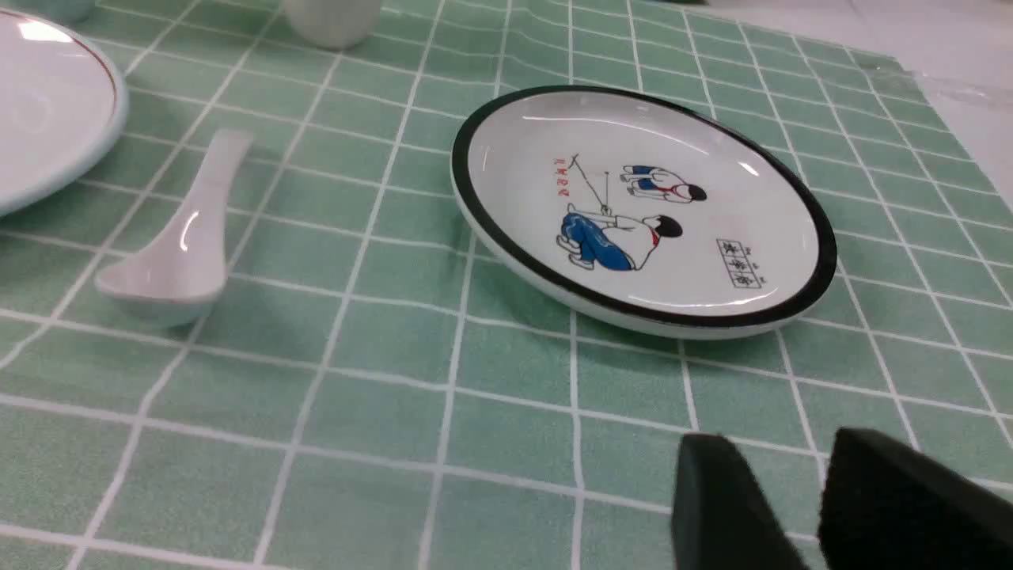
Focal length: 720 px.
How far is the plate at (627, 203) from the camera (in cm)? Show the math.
Actual size ~ 18.8 cm
Edges: (452, 150), (831, 276)
Apparent size = sqrt((831 - 452)**2 + (276 - 150)**2) = 399 px
Distance = focal length * actual size / apparent size = 720 * 18.8 / 399 = 33.9 cm
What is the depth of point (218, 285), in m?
0.26
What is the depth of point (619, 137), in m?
0.41
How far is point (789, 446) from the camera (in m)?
0.29
